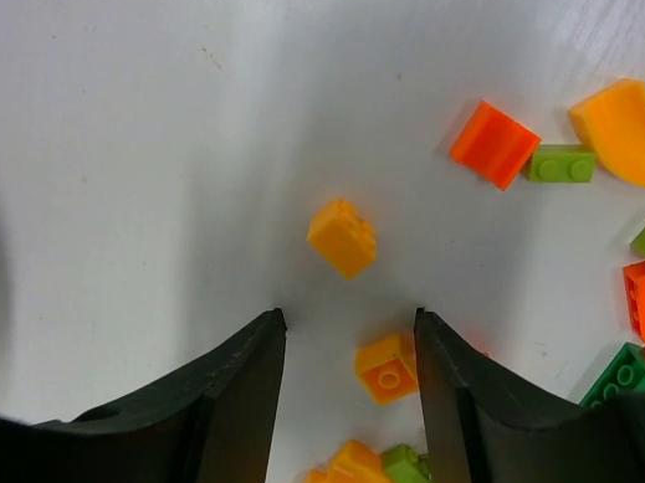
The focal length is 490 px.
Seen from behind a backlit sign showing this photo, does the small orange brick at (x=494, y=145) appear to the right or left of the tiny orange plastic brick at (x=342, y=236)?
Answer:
Left
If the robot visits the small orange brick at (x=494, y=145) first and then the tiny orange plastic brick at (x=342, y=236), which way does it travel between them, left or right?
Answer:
Left
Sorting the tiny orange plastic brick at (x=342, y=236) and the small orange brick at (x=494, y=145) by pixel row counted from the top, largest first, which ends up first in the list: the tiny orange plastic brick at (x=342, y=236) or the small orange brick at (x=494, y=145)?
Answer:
The tiny orange plastic brick
